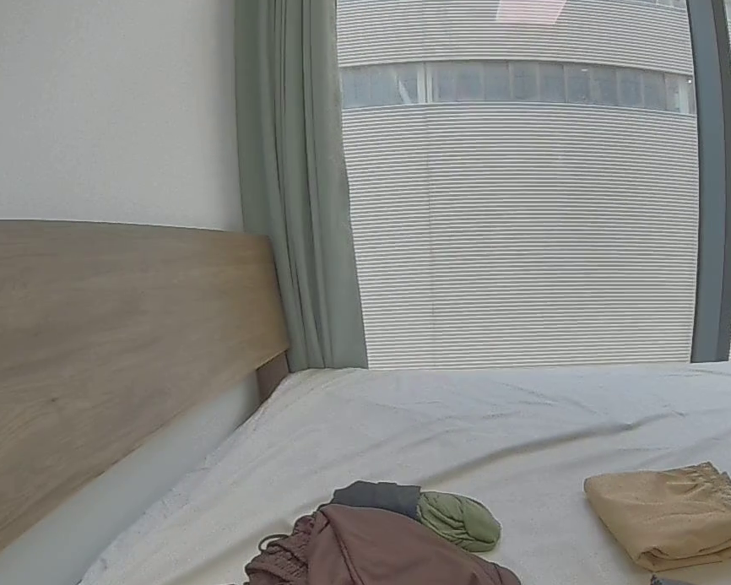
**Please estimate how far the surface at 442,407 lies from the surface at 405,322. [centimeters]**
~55 centimeters

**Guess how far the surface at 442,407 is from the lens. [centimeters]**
Estimated at 107 centimeters.

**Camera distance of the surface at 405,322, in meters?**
The camera is 1.58 meters from the surface at 405,322.

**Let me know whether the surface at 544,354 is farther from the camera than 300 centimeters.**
no

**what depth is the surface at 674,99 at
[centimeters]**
It's 140 centimeters away.

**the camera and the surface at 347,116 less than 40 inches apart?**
no

